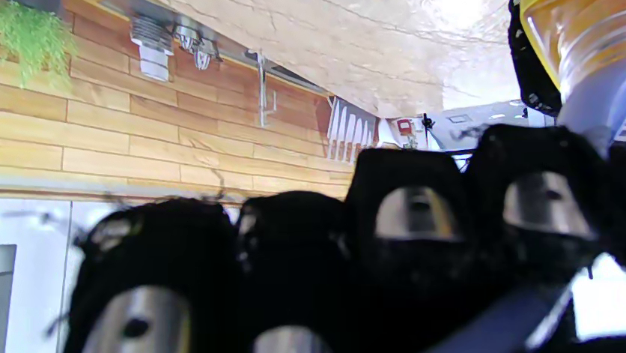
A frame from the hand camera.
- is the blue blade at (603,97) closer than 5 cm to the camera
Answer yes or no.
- no
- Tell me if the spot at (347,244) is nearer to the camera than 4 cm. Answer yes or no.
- no
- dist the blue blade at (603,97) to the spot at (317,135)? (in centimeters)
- roughly 76.0 cm
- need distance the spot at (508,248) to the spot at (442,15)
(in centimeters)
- roughly 46.3 cm
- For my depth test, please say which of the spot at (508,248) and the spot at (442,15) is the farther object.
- the spot at (442,15)
